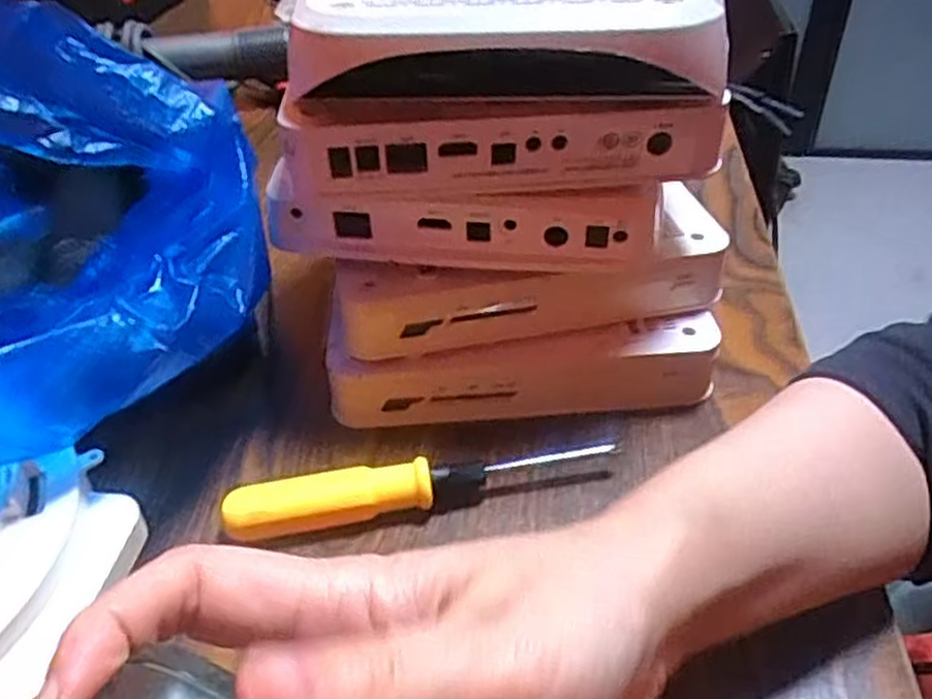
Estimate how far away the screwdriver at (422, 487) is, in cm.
31.6
